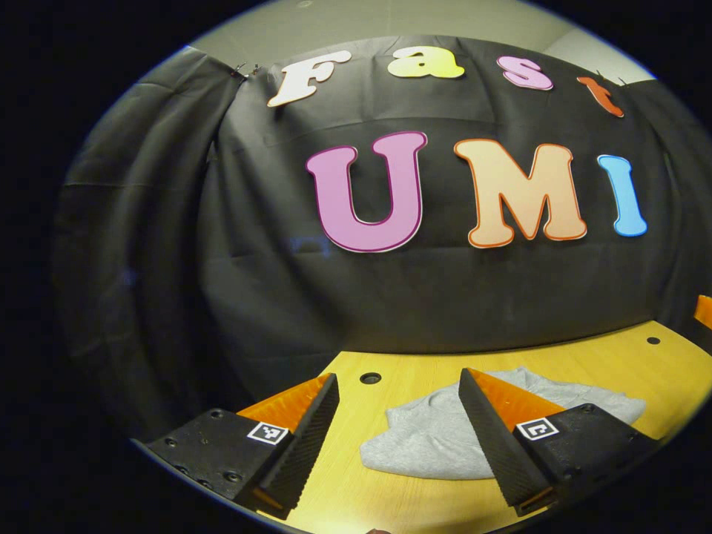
The image puts the surface at (x=515, y=306) at a depth of 462 mm.
The image puts the surface at (x=532, y=285) at a depth of 437 mm.
The image puts the surface at (x=357, y=277) at a depth of 580 mm.
The image puts the surface at (x=242, y=239) at a depth of 625 mm.
